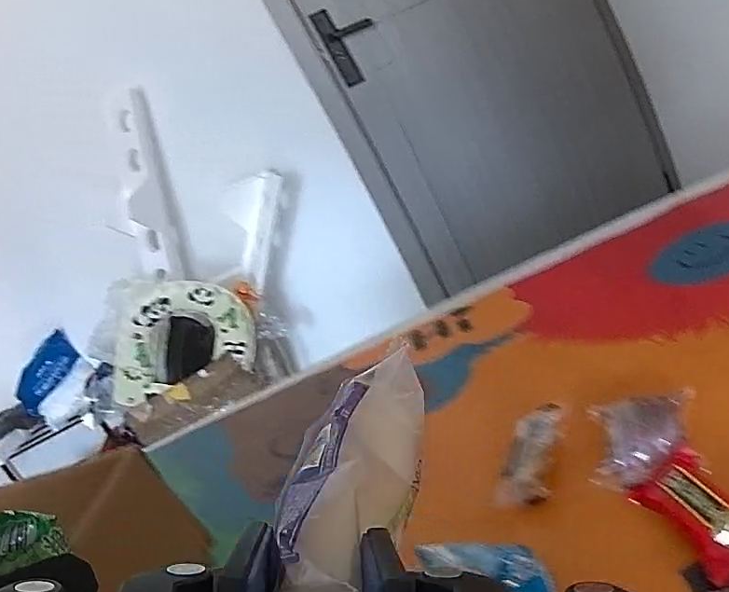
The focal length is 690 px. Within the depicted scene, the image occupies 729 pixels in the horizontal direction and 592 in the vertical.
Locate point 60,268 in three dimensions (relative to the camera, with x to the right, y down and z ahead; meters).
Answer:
(-0.928, -0.099, 2.003)

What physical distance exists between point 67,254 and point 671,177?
5.996ft

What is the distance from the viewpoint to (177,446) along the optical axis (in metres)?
0.60

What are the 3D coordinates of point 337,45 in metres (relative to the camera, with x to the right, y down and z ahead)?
(-0.064, -0.687, 1.824)

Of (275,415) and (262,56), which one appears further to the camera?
(262,56)

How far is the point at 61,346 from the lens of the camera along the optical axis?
204.4 cm

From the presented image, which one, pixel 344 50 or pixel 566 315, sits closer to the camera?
pixel 566 315

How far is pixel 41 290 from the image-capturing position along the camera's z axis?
2.02 metres

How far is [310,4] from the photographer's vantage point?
178.7cm

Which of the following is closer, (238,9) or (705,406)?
(705,406)

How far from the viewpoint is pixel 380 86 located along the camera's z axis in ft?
6.11

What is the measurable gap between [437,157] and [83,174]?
102.1cm

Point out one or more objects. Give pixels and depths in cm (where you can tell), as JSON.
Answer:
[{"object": "pale bag", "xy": [351, 487], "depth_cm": 13.4}, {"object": "red bar", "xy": [701, 510], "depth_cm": 23.8}, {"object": "blue packet", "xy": [491, 566]}, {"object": "clear crinkled wrapper", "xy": [640, 440]}]

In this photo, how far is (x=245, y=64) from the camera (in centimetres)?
183.4

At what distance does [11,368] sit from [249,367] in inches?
36.84

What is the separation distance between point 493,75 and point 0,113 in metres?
1.44

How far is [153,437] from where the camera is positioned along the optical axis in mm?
1803

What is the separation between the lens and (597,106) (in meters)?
1.88
